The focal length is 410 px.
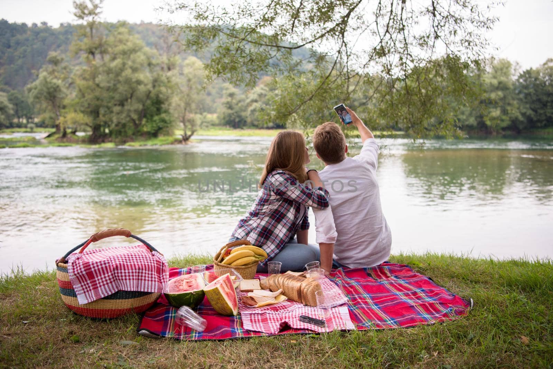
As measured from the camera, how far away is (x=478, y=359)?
92.2 inches

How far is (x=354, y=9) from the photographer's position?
612 cm

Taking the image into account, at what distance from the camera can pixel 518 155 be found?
78.3 ft

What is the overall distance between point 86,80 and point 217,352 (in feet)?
135

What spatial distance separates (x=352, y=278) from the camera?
3660 mm

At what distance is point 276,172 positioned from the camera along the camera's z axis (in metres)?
3.51

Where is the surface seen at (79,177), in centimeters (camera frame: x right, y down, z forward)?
(-876, -30, 1814)

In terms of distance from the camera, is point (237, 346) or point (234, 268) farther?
point (234, 268)

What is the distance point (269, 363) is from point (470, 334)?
1295 millimetres

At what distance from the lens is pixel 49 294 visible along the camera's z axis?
3.47 metres

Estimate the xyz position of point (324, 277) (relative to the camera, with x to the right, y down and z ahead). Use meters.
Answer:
(0.40, 0.77, 3.38)

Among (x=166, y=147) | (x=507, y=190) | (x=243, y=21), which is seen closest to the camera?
(x=243, y=21)

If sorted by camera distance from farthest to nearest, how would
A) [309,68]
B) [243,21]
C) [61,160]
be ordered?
[61,160] > [309,68] > [243,21]

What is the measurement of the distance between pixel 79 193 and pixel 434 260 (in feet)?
43.8

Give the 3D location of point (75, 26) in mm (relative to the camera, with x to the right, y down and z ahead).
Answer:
(-19219, -15154, 39031)

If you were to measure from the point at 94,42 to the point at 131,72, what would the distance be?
18.4 feet

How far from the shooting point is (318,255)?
385cm

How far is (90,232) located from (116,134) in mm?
31649

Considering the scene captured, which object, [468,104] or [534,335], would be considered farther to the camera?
[468,104]

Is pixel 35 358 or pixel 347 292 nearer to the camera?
pixel 35 358

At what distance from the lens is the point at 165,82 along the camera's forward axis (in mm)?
38062

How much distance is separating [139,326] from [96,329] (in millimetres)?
299

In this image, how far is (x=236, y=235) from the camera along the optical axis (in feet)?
12.2
